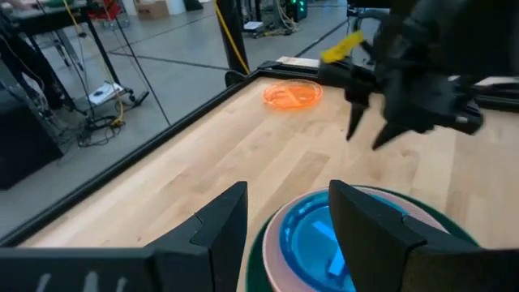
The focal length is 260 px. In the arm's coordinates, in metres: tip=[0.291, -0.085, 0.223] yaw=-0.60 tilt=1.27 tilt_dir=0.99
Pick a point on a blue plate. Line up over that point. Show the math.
Blue plate: at (310, 251)
Spot straight below the gripper: below the image
Offset right in the image ≈ 0.034 m
Offset up in the image ≈ 0.089 m
Image right, in the arm's axes = (cos(yaw), sin(yaw)) = (cos(-0.60), sin(-0.60)) = (0.825, -0.565)
Image up, in the arm's axes = (-sin(yaw), cos(yaw)) = (0.565, 0.825)
Move = offset right × image right + offset up × image up = 0.034 × (0.825, -0.565) + 0.089 × (0.565, 0.825) = (0.078, 0.054) m
Goal = tip + move = (0.291, -0.085) + (0.078, 0.054) = (0.369, -0.031) m
Distance to move = √(0.078² + 0.054²) = 0.095 m
Lined up already (within 0.02 m)? 0.095 ≥ 0.02, so no
